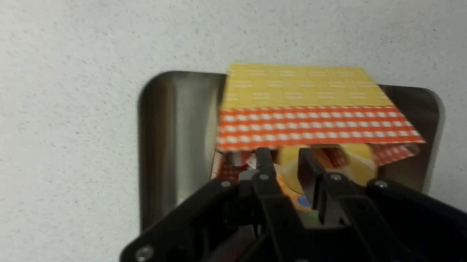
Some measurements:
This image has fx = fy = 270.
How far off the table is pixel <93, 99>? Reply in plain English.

Relative to the table, the height of pixel <93, 99> is 0 mm.

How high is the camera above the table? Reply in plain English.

The lens's height over the table is 309 mm.

